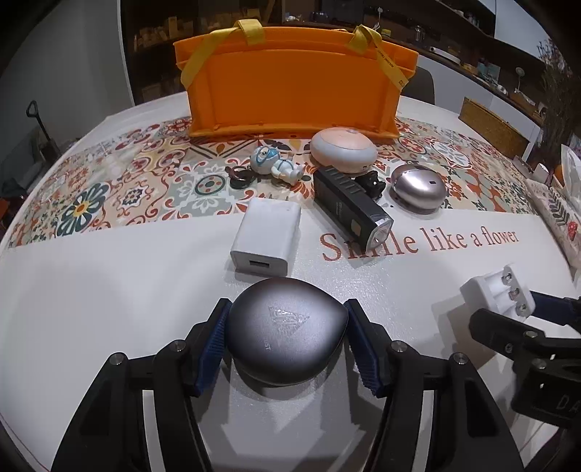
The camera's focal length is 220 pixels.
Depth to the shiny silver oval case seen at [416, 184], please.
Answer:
Approximately 17.1 centimetres
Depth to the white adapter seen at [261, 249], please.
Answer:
Approximately 12.8 centimetres
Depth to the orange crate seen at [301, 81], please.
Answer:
Approximately 20.6 centimetres
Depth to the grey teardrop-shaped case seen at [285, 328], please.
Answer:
Approximately 9.3 centimetres
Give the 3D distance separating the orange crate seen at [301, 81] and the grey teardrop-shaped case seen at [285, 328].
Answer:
Approximately 25.4 centimetres
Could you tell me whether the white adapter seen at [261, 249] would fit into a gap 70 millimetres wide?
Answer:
Yes
